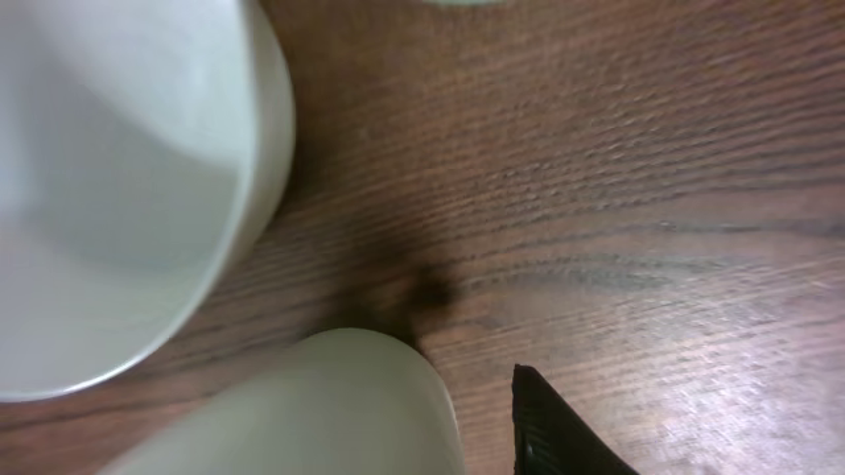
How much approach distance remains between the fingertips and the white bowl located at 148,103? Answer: 5 centimeters
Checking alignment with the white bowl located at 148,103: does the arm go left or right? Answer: left
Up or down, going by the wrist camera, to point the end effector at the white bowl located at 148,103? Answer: up
